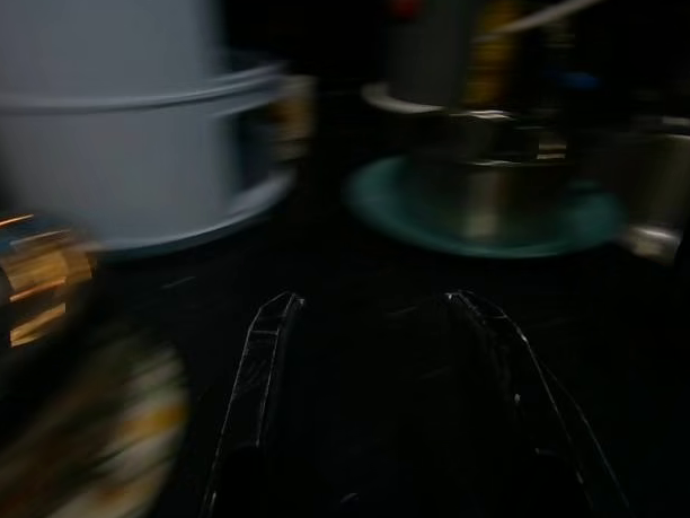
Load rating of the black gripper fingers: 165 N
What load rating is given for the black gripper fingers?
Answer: The black gripper fingers are rated for a load of 165 N.
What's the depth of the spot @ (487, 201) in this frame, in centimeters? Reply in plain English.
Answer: Seen from the camera, the spot @ (487, 201) lies at a depth of 33 cm.
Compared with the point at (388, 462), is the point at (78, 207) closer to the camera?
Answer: no
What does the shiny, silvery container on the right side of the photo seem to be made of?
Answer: Shiny metal
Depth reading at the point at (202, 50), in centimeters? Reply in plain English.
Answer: From the lens, the point at (202, 50) is about 29 cm away.
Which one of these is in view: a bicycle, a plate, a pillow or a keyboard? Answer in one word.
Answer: Plate
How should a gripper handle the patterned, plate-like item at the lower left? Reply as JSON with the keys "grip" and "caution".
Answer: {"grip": "hold it gently by the rim", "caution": "keep it level and avoid knocking the shiny item beside it"}
